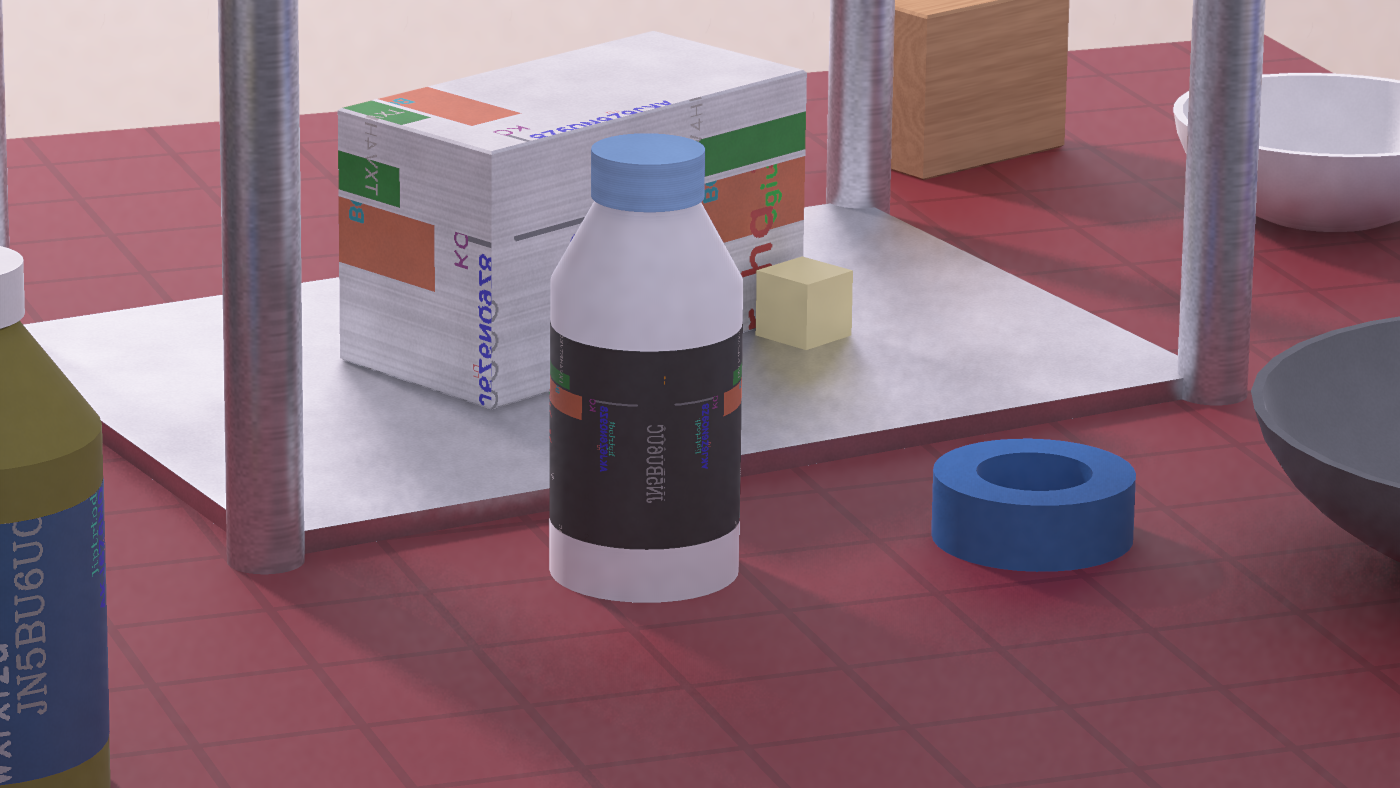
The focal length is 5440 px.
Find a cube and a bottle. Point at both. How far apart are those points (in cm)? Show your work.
Cube: pixel (804, 303), depth: about 162.7 cm
Bottle: pixel (645, 383), depth: about 142.6 cm
Difference in the image plane: about 5.2 cm
Depth difference = 162.7 - 142.6 = 20.1 cm
Distance = sqrt(difference in the image plane^2 + depth difference^2) = sqrt(5.2^2 + 20.1^2) = 20.8 cm
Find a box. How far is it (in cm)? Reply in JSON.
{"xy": [517, 192], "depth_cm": 156.0}
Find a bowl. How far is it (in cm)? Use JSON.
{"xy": [1325, 129], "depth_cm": 183.3}
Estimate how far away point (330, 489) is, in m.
1.51
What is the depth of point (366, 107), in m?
1.59
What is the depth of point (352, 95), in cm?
409.1
